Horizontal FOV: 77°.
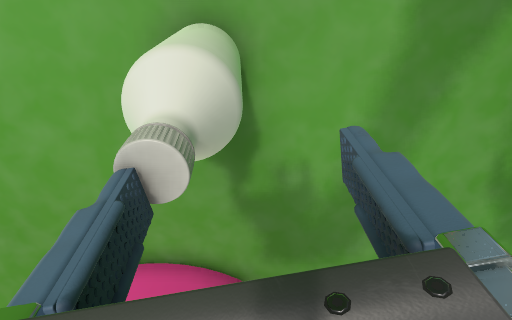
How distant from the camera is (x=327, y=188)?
497 millimetres

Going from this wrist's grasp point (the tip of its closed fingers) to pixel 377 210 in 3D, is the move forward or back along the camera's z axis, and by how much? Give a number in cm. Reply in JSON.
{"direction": "back", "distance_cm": 4.4}

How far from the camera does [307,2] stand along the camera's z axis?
37.6cm

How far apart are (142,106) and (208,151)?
0.054 metres

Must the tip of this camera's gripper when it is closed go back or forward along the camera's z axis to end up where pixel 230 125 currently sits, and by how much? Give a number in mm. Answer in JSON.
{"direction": "forward", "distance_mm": 76}

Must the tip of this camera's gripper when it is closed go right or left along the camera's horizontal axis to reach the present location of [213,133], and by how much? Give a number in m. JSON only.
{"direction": "left", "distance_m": 0.021}

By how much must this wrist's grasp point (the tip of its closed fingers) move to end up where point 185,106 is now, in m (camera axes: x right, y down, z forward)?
(-0.035, -0.038, 0.036)

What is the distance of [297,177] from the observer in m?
0.485

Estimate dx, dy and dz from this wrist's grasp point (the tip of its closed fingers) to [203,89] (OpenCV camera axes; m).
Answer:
(-0.026, -0.051, 0.050)

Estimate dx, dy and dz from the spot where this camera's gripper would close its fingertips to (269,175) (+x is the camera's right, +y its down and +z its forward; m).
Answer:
(0.027, 0.017, 0.328)

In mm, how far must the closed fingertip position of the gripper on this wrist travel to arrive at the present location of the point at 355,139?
54

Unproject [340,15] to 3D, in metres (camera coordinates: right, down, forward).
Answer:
(0.101, -0.173, 0.384)

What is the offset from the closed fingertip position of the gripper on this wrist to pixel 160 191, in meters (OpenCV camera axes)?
(-0.040, 0.009, 0.004)

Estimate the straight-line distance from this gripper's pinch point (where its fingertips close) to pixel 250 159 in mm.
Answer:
314

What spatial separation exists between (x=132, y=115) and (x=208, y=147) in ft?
0.171

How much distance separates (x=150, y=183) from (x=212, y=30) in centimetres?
22.9

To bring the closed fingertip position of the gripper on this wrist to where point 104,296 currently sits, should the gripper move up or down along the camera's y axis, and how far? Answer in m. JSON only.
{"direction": "down", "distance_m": 0.038}

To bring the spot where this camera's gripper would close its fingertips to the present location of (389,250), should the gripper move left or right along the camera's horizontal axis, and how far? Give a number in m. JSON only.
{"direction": "right", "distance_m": 0.050}

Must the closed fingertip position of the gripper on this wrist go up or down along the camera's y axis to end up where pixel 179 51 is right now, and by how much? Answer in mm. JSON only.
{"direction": "up", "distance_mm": 79}

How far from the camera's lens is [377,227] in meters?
0.114
